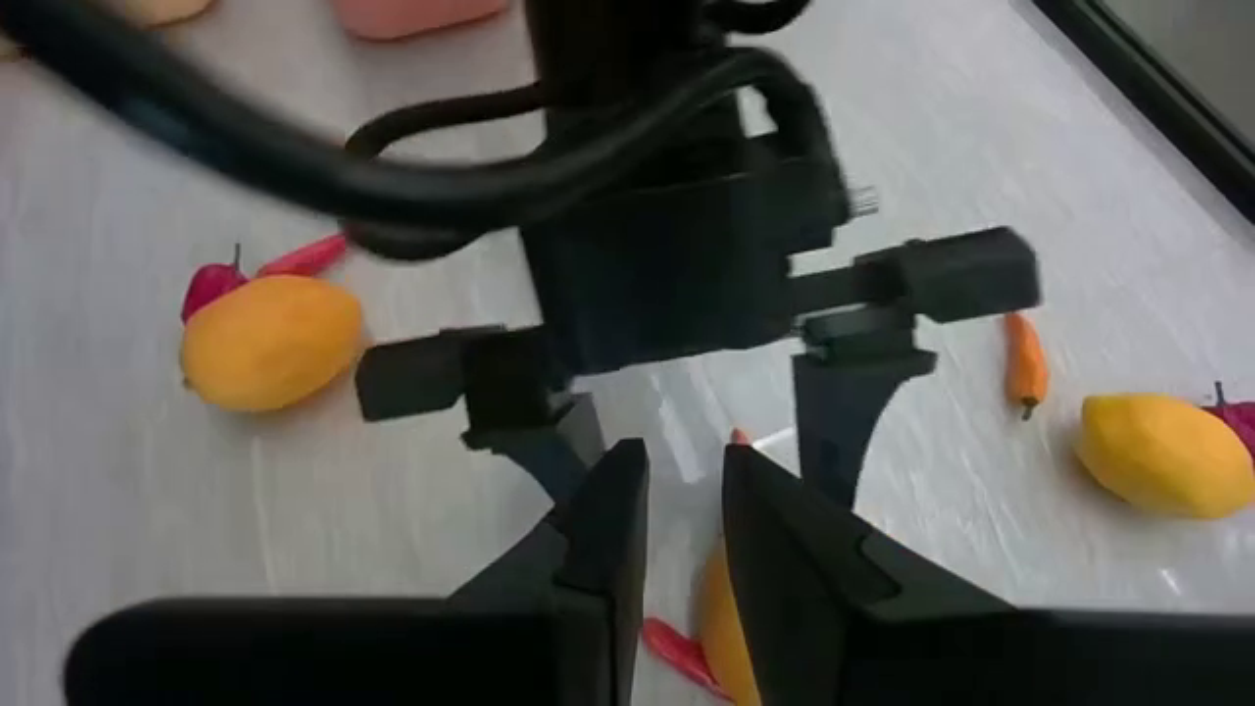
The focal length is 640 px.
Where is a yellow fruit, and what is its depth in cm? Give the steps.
Location: (1161, 452)
Edge pixels: (1159, 513), (1176, 400)
Apparent span = √((1176 − 1159)² + (513 − 400)²) = 114 px
Actual span ≈ 5.1 cm
Distance = focal length × actual span ÷ apparent span = 640 × 5.1 ÷ 114 = 28.6 cm
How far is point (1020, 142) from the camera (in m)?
0.397
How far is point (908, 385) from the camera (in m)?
0.325
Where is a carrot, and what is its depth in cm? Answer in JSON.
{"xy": [1026, 355], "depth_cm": 32.4}
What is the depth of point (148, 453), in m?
0.298
